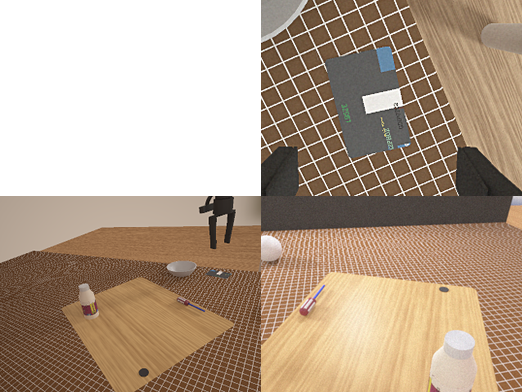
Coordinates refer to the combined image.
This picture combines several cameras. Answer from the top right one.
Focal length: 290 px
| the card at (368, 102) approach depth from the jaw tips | 11cm |
